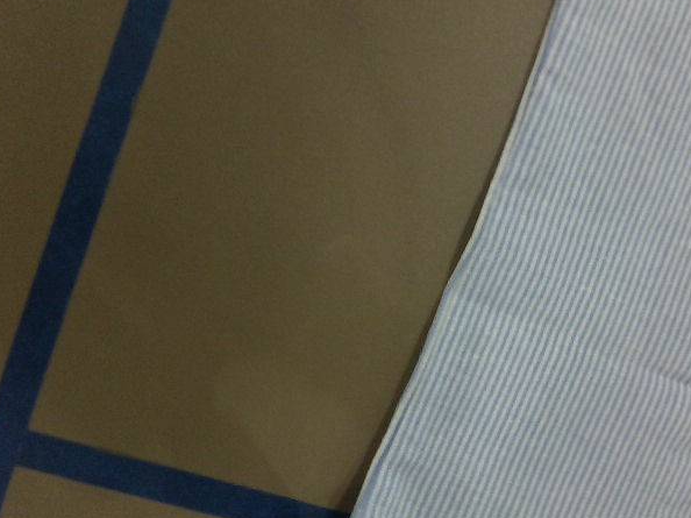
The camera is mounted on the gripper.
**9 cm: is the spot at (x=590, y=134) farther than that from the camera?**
Yes.

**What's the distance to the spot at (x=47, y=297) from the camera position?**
14.0 cm.

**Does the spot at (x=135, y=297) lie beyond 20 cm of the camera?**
No.

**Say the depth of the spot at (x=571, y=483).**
16.0 cm.

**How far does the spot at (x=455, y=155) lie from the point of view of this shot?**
15.3 cm.

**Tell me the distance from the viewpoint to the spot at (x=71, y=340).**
14.1 cm.

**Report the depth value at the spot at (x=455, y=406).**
15.4 cm.

